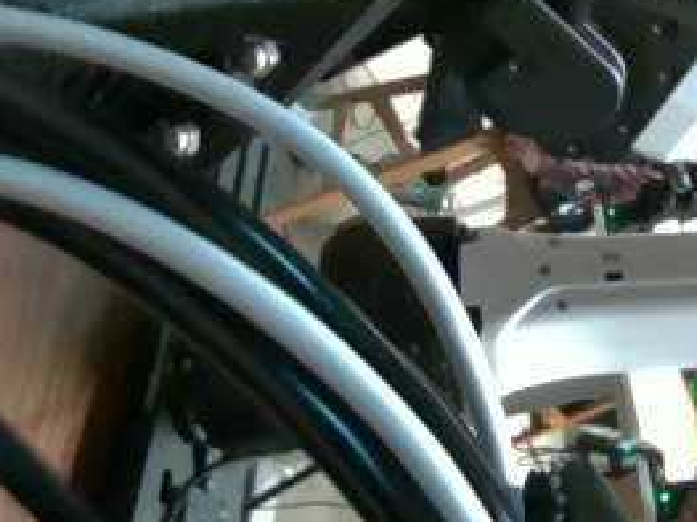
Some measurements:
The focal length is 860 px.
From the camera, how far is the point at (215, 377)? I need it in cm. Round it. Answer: 42
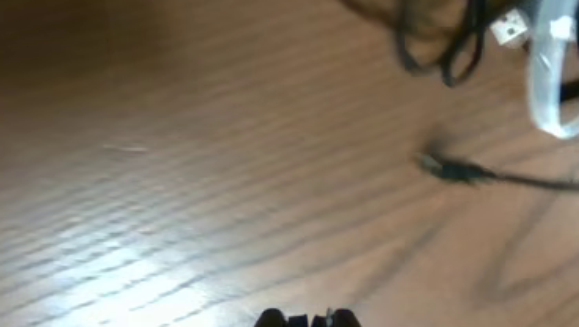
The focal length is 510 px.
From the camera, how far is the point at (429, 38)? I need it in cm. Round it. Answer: 20
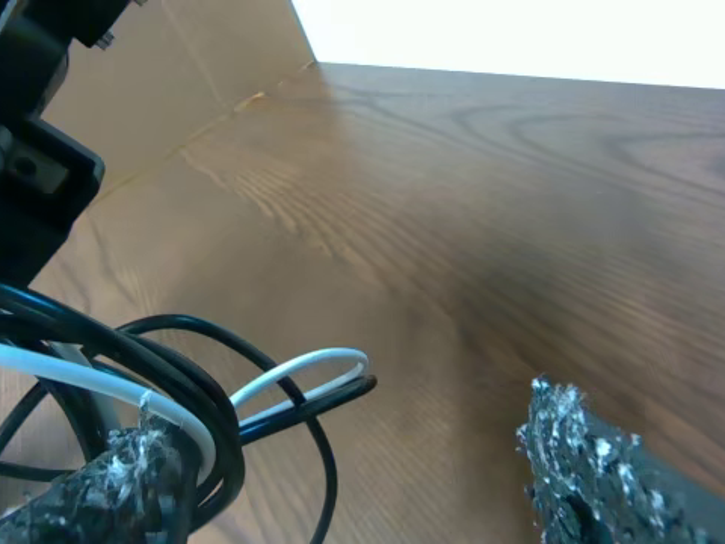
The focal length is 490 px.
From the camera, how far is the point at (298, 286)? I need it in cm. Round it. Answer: 46
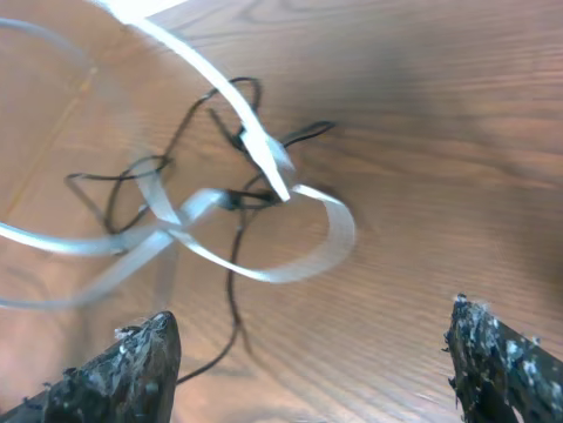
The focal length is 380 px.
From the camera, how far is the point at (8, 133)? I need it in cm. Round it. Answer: 81
